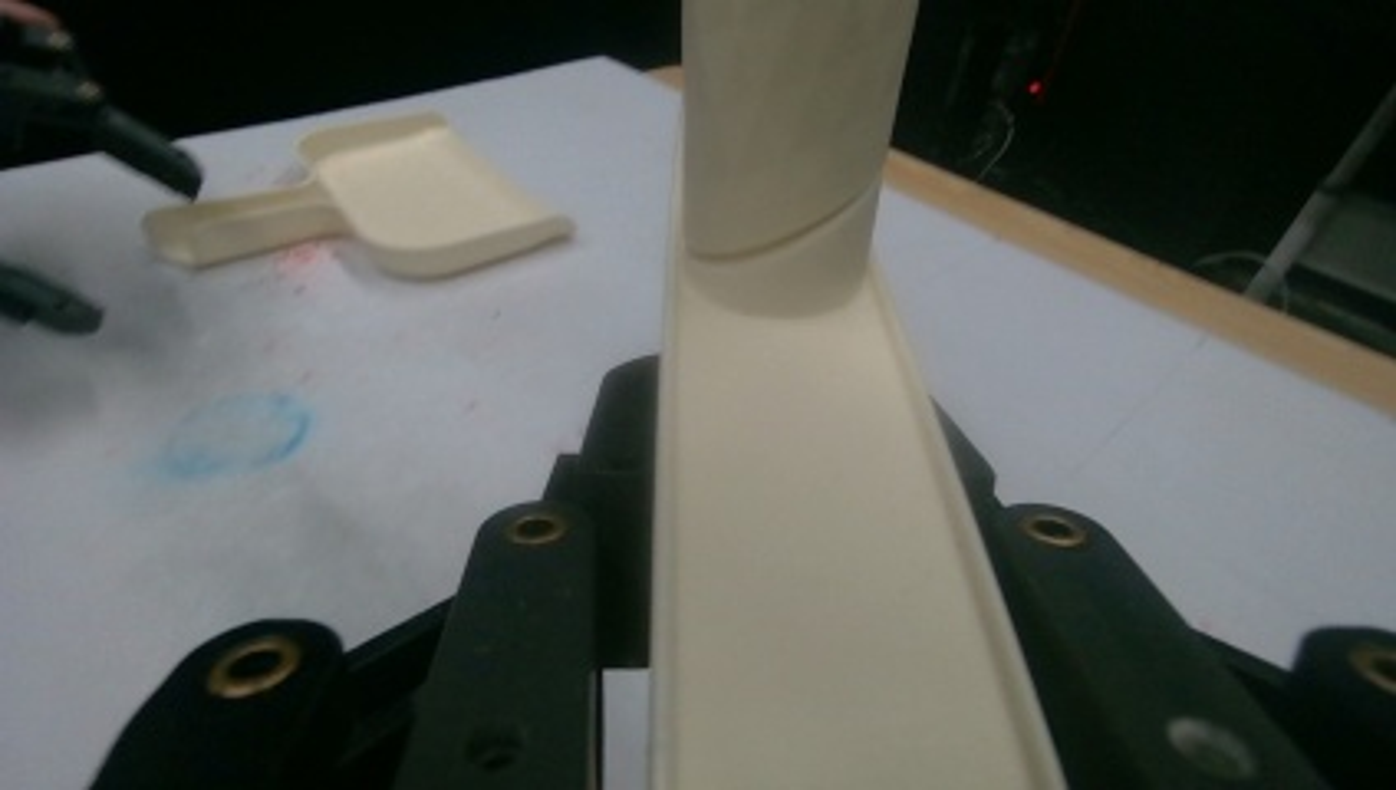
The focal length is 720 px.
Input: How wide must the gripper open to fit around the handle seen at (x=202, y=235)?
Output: 29 millimeters
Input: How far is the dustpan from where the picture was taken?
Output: 419 millimeters
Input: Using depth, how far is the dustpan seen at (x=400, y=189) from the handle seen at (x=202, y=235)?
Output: 110 millimeters
